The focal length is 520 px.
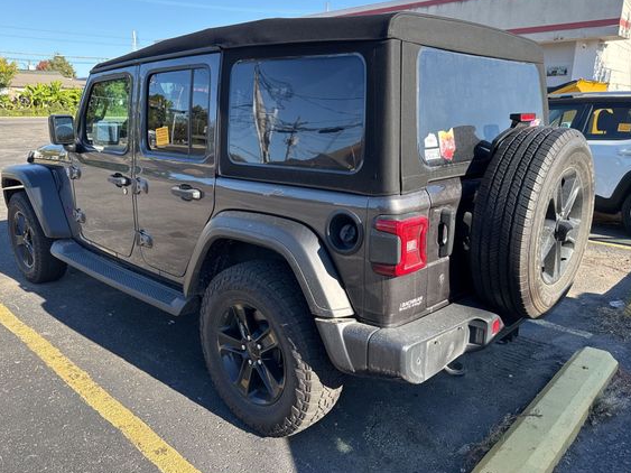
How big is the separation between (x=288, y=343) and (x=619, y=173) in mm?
5604

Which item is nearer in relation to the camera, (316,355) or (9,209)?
(316,355)

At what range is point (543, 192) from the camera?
92.4 inches

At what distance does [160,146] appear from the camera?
10.7 feet

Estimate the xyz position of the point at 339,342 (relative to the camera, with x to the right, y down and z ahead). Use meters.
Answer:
(0.10, 0.47, 2.31)

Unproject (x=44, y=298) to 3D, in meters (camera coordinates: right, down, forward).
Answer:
(-2.43, 0.56, 4.61)

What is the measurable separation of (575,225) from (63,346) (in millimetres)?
3468

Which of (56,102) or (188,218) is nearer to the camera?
(188,218)

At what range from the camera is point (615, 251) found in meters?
6.00

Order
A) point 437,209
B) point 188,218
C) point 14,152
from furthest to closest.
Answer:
point 14,152, point 188,218, point 437,209

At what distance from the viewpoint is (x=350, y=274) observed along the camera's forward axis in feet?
7.59

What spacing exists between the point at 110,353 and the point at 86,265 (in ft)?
2.46

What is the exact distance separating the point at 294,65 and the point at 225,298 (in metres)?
1.22

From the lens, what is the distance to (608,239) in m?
6.51

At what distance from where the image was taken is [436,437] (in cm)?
280

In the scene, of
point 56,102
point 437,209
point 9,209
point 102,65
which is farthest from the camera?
point 56,102

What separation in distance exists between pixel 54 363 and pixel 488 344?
279cm

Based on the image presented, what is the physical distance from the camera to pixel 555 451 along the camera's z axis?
2.50 meters

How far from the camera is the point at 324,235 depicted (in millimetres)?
2340

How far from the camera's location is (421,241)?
2.28 metres

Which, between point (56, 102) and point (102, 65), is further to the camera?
point (56, 102)

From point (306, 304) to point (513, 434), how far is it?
1.22 meters

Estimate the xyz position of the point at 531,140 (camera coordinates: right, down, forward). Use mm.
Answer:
(1006, -446, 2457)
